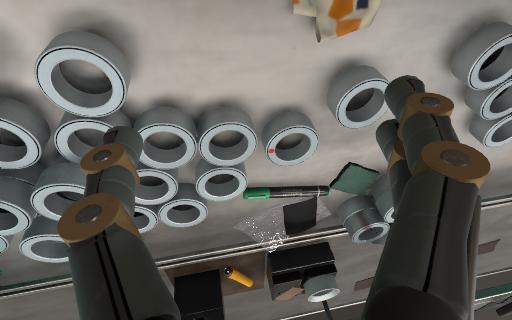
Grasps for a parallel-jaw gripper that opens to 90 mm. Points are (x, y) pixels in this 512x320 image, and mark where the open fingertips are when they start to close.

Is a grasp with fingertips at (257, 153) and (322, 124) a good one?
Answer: Yes

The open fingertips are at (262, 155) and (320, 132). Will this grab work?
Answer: Yes

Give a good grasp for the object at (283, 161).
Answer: [[255, 149], [320, 122]]

